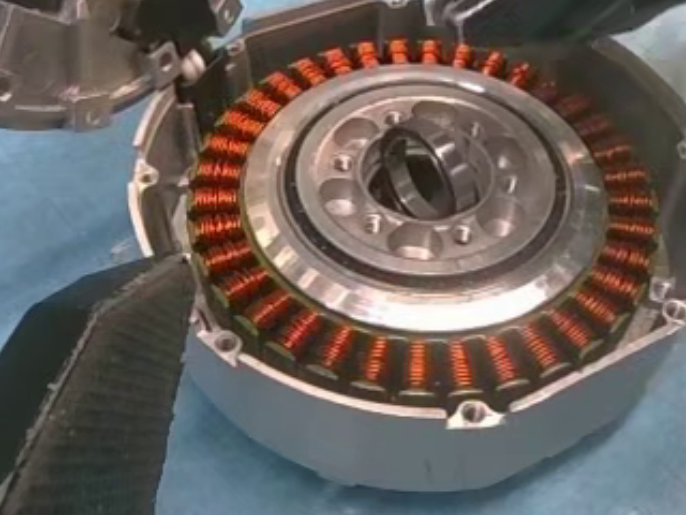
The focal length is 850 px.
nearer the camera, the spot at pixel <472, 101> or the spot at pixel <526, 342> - the spot at pixel <526, 342>
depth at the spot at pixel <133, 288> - 8.5 centimetres
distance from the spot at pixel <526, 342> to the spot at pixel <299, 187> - 4.2 centimetres
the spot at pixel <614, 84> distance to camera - 14.8 centimetres
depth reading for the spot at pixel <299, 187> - 13.3 centimetres
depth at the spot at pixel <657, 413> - 13.6 centimetres
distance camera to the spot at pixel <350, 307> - 12.2 centimetres
